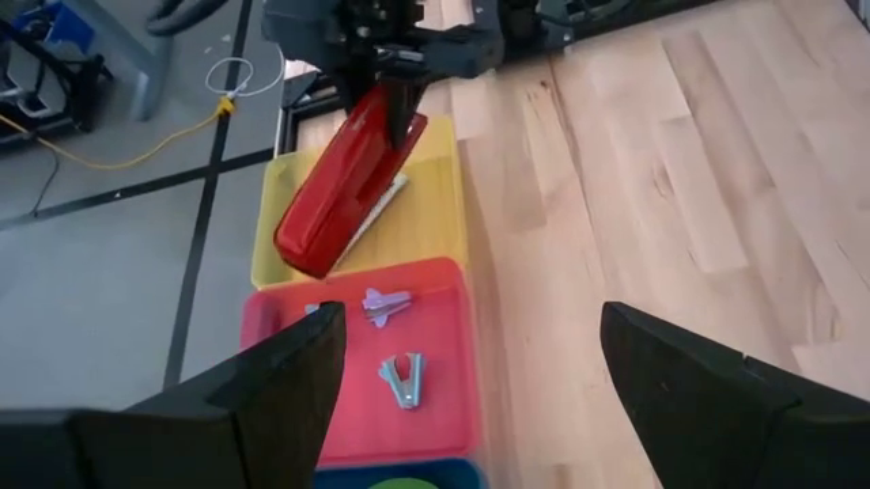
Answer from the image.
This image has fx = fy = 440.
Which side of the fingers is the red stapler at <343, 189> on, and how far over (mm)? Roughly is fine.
Left by 82 millimetres.
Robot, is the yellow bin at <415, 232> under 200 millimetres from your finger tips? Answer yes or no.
No.
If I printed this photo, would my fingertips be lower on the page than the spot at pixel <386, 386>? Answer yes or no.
No.
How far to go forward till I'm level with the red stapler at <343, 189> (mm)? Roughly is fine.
Approx. 227 millimetres.
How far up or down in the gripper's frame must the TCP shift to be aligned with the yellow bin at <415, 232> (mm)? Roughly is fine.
Down by 112 millimetres.
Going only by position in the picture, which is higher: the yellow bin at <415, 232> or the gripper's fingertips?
The yellow bin at <415, 232>.
